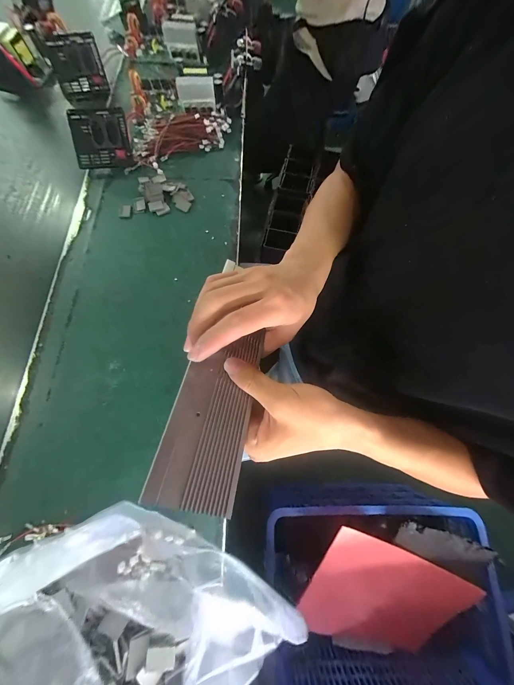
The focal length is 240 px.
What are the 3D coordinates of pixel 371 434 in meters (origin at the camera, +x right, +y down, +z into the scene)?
(0.095, 0.076, 0.200)

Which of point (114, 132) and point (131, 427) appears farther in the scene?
point (114, 132)

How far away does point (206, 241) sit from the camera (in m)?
0.411

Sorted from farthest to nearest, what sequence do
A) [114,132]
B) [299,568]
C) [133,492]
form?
1. [299,568]
2. [114,132]
3. [133,492]

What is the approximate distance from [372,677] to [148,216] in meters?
1.189

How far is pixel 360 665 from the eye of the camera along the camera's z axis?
64.4 cm

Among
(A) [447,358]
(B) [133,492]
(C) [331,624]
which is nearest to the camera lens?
(B) [133,492]

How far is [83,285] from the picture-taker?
37.8 centimetres

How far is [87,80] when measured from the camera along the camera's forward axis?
498mm

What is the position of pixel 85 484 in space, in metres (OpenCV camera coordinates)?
(-0.210, 0.174, 0.296)

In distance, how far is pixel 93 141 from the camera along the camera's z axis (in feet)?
1.387

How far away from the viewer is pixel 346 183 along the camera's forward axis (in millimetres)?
323

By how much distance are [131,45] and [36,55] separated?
19.8 centimetres

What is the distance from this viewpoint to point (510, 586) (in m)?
0.846

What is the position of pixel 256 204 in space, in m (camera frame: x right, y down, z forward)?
(-0.001, -0.796, 1.400)

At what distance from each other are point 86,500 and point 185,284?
0.310m

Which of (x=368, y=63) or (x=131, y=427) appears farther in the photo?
(x=368, y=63)

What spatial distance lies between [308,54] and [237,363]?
1.063m

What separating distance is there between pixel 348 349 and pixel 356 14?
972 millimetres

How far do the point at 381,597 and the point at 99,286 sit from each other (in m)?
0.949

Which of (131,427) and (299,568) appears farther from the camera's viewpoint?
(299,568)

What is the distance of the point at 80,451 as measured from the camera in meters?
0.311

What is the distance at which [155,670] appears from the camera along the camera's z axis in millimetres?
217
